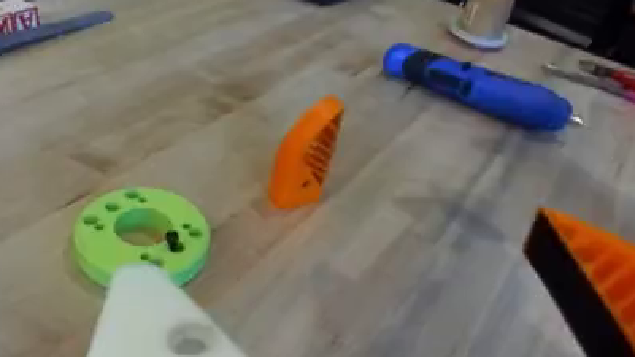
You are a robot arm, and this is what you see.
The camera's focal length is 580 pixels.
Question: What's the real length of the ribbed wedge, longest dimension? Round it. Say it as you would aloud.
Answer: Nine centimetres

Question: The dark screw — depth? Round it. Say it as you would aloud.
Answer: Thirty-eight centimetres

